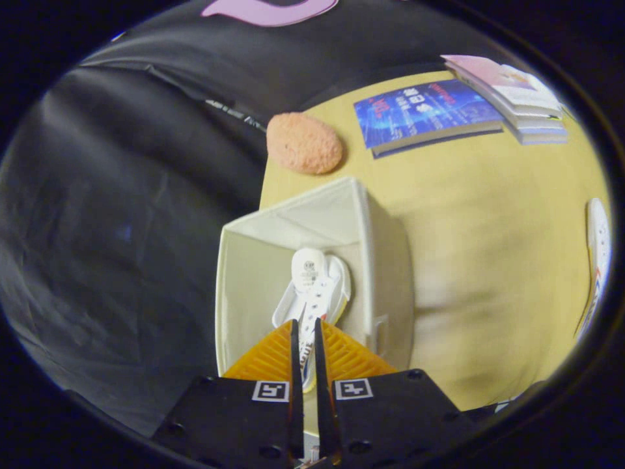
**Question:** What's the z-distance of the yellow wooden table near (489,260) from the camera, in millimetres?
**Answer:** About 212mm.

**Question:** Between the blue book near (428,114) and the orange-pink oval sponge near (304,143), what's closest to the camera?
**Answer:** The blue book.

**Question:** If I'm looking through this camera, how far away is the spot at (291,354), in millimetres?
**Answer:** About 94mm.

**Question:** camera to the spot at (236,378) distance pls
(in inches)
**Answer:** About 2.7in.

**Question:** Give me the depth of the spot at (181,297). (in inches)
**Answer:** About 18.2in.

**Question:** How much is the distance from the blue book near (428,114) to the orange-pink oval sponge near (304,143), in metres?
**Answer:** About 0.253m.

